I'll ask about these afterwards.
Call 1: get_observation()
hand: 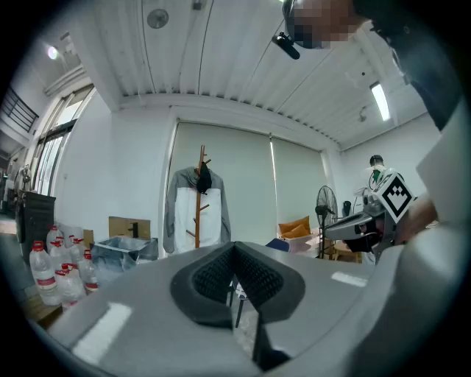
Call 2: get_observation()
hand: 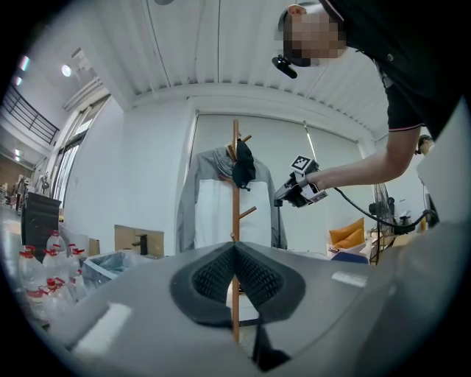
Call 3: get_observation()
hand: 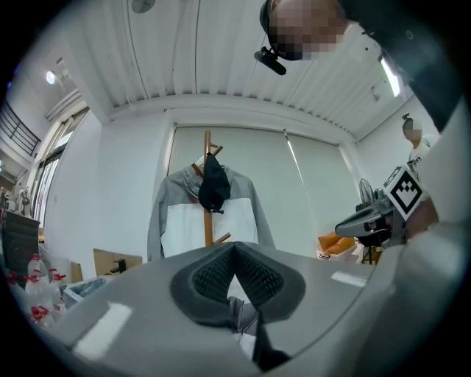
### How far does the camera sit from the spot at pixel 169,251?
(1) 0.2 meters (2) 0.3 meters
2

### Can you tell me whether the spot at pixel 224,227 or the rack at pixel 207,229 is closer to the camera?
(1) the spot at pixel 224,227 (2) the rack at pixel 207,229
2

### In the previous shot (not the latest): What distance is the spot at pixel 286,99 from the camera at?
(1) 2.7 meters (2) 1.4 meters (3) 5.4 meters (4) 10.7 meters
2

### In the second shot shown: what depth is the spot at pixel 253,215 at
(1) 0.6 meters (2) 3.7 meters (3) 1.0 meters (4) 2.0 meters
1

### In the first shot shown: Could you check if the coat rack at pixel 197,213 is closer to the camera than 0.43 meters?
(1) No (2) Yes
1

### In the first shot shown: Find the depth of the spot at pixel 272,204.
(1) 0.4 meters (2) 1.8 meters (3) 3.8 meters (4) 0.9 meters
2

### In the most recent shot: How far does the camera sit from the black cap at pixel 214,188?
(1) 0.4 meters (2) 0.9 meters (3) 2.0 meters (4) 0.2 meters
1

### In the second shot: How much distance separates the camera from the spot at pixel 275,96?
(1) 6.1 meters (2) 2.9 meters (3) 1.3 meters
3

